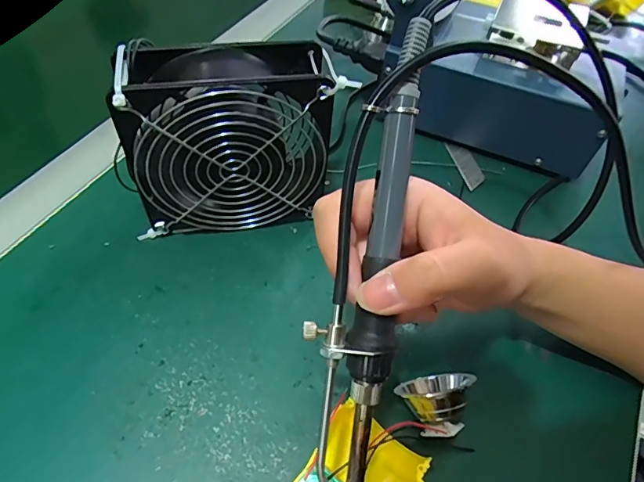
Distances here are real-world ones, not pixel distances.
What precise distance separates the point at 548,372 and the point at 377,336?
0.518 feet

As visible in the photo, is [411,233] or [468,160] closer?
[411,233]

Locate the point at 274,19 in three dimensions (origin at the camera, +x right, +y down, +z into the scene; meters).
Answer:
(-0.052, -0.241, 0.500)

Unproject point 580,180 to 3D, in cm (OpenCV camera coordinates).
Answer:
(21.3, -5.0, 37.9)

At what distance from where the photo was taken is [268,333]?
0.954 ft

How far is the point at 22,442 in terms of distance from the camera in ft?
0.806

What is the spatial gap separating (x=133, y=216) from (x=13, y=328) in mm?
101

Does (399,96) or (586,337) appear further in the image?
(586,337)

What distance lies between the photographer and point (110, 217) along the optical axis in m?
0.327

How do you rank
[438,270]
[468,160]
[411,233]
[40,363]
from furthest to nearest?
[468,160] > [40,363] > [411,233] > [438,270]

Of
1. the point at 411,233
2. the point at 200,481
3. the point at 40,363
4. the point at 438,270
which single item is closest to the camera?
the point at 438,270

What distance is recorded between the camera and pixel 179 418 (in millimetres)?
257

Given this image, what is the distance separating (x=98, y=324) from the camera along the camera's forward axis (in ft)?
0.936

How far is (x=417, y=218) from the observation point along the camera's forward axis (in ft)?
0.667

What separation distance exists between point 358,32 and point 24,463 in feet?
1.508

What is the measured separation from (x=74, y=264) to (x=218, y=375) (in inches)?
5.03

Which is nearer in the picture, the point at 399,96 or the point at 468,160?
the point at 399,96

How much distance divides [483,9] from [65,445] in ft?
1.331

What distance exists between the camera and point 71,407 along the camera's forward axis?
258mm

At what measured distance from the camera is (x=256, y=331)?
11.49 inches

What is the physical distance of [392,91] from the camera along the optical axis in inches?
7.28

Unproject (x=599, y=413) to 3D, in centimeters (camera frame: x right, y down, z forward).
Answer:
(16.6, 10.3, 27.5)

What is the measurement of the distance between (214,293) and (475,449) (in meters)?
0.183
